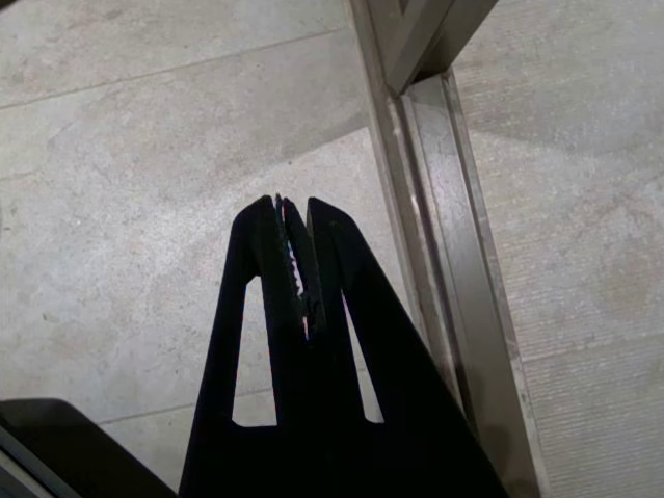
How far does the camera sit from the point at (x=643, y=377)? (in centimeters)

About 60.5 centimetres.

How far does the camera sit from the point at (x=448, y=166)? (in centimeters)

About 55.5 centimetres.

How far does the camera sit from the point at (x=486, y=237)? (in centimeters)

About 56.3 centimetres.

